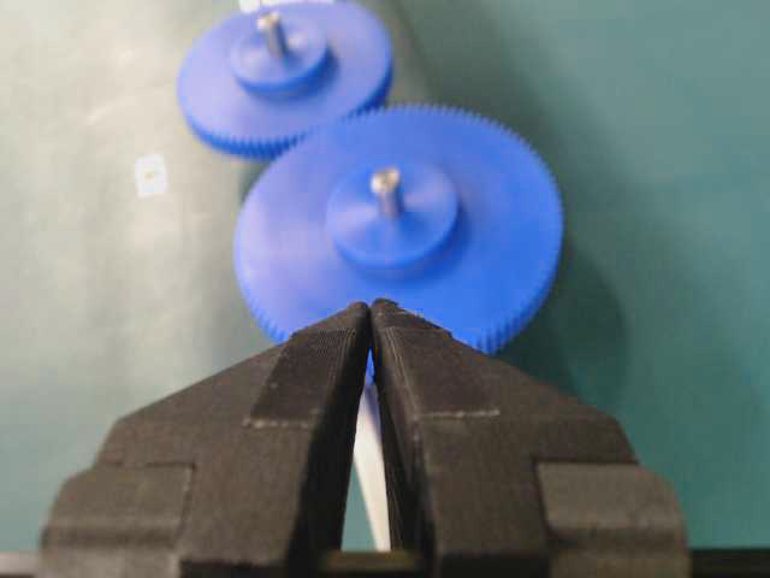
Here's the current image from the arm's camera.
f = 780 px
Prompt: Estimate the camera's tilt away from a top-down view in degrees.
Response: 35 deg

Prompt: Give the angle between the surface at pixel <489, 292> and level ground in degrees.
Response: 1 deg

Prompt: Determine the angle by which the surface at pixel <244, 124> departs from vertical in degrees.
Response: 88 deg

